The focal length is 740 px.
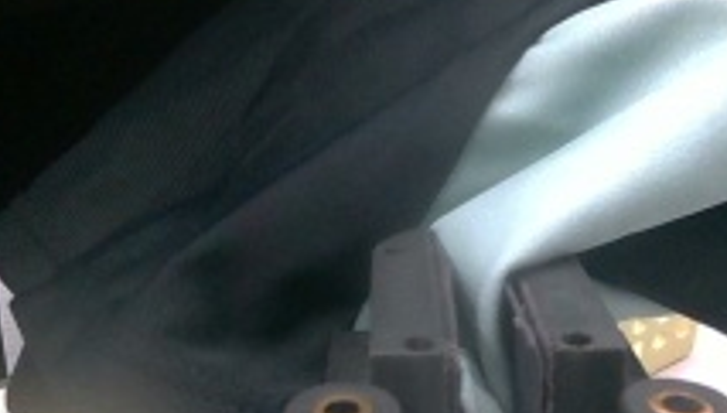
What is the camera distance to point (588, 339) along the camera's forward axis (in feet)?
0.254

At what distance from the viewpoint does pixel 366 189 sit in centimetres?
11.5

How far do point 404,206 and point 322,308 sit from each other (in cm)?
2.1

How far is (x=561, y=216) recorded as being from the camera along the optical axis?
0.095m

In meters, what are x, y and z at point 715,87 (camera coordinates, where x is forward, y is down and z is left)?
(0.094, -0.015, -0.045)

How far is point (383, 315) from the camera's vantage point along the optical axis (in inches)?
3.24

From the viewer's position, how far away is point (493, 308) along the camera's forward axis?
9.3cm

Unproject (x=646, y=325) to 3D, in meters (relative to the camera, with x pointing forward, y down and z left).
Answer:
(0.321, 0.053, -0.126)

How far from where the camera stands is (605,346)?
75mm

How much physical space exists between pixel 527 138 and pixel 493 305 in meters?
0.031

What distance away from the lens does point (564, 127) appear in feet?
0.363

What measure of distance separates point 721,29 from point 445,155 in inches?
1.64

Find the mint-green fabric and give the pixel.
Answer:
[489, 404]

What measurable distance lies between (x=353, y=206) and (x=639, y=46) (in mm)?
48

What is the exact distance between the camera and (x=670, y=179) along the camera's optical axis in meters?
0.093

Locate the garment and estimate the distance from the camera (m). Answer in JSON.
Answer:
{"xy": [496, 97], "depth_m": 0.113}
